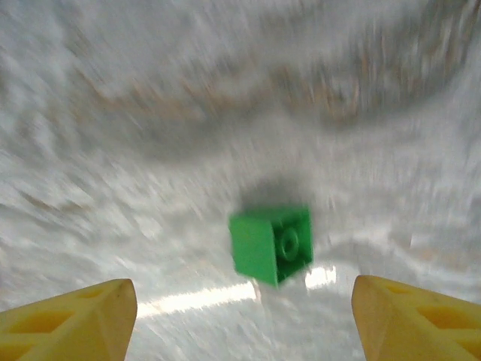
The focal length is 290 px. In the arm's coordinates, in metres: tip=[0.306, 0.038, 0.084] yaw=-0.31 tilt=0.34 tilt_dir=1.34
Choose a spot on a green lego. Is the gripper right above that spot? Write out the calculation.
Green lego: at (271, 237)
Where the gripper would land: (246, 242)
Gap right in the picture ~ 0.012 m
Gap up in the picture ~ 0.005 m
Picture right, in the arm's axes = (cos(yaw), sin(yaw)) = (cos(-0.31), sin(-0.31)) = (0.952, -0.305)
Picture up, in the arm's axes = (-sin(yaw), cos(yaw)) = (0.305, 0.952)
Move = gap right * picture right + gap up * picture up = 0.012 * (0.952, -0.305) + 0.005 * (0.305, 0.952) = (0.013, 0.001) m
Target = tip + move = (0.306, 0.038) + (0.013, 0.001) = (0.319, 0.039) m
Distance to move = sqrt(0.013**2 + 0.001**2) = 0.013 m
Lined up (within 0.02 m)? 0.013 < 0.02, so yes
